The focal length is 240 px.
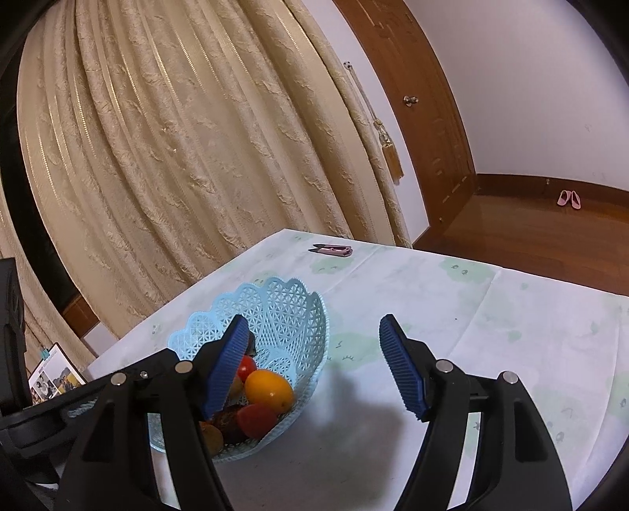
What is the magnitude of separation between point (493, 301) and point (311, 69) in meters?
0.914

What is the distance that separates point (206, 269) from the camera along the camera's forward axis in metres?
0.723

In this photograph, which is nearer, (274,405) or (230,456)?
(230,456)

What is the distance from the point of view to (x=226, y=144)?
0.704m

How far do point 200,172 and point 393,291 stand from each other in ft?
1.938

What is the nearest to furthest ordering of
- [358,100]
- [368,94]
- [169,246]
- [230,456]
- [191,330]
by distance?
[230,456]
[191,330]
[169,246]
[358,100]
[368,94]

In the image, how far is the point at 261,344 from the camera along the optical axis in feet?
0.858

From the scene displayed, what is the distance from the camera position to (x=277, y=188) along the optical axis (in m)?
0.768

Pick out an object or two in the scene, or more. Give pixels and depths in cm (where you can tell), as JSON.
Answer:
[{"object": "basket", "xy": [275, 299], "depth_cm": 26.7}, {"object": "photo booklet", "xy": [55, 377]}]

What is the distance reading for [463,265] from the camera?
0.226 metres

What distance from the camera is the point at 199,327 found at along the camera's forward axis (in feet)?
0.893

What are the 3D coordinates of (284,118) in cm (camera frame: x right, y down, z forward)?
(-9.2, -46.9, 71.3)

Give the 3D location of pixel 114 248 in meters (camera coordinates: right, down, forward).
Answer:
(-0.533, -0.024, 0.494)

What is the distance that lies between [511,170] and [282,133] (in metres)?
2.043

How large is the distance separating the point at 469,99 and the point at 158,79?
2233 millimetres

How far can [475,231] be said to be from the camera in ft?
4.706

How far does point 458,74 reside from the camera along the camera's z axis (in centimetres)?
133.4

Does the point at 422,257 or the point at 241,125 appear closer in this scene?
the point at 422,257
